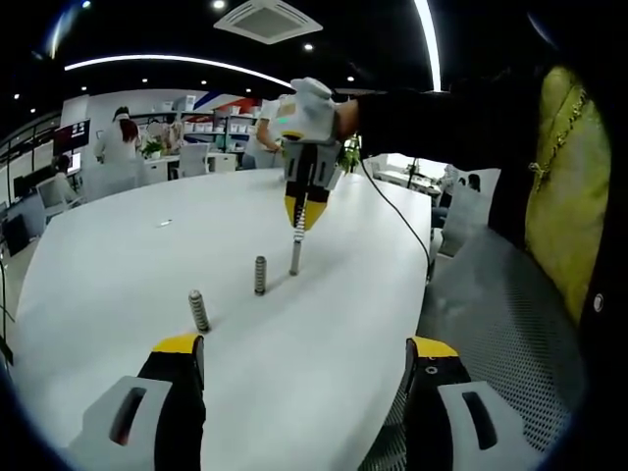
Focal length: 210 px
From this vantage point, how far off is the surface at (298,211)? Answer: Around 11.9 inches.
Find the depth of the surface at (287,287). Answer: Around 12.2 inches.
Work out how far the surface at (233,92) is from the camera's viewpoint. Answer: Around 170.6 inches.
